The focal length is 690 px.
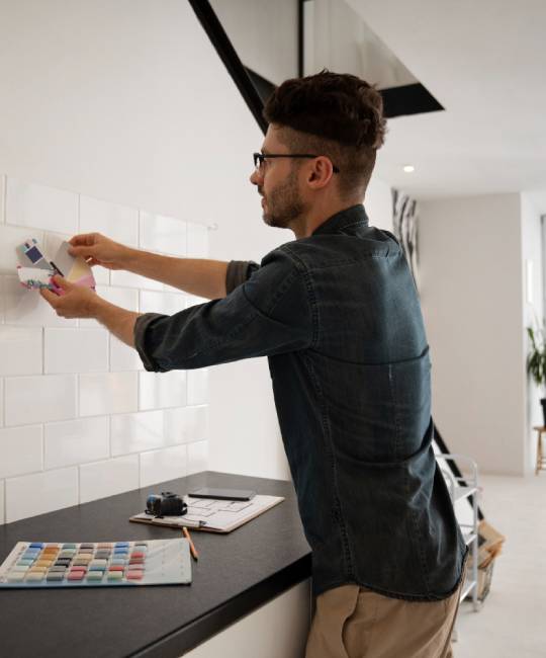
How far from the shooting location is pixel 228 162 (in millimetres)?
2443

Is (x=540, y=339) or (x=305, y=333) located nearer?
(x=305, y=333)

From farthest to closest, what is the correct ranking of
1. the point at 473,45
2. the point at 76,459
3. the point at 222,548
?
the point at 473,45 > the point at 76,459 > the point at 222,548

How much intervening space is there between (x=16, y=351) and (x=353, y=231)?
0.79 metres

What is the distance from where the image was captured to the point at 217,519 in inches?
58.0

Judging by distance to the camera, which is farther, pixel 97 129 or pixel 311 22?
pixel 311 22

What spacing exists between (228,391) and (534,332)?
550cm

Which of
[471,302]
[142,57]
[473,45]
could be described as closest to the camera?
[142,57]

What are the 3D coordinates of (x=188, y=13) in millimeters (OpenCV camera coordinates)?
(-268, -999, 2189)

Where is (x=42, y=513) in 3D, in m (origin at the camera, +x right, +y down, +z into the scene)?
(-0.52, 0.42, 1.56)

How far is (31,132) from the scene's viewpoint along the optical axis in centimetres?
159

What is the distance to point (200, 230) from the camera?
2.12 meters

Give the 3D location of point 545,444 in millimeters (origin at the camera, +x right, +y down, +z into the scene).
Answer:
(2913, 1238, 7379)

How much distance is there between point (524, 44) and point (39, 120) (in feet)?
8.22

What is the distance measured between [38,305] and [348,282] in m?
0.80

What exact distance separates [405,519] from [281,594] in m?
0.28

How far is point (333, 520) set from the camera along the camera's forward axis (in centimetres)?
112

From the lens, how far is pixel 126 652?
2.86 feet

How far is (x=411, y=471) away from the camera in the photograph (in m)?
1.11

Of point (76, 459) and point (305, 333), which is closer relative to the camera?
point (305, 333)

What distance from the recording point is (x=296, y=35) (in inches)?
168

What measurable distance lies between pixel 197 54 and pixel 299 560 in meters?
1.66

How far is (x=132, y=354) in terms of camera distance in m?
1.83
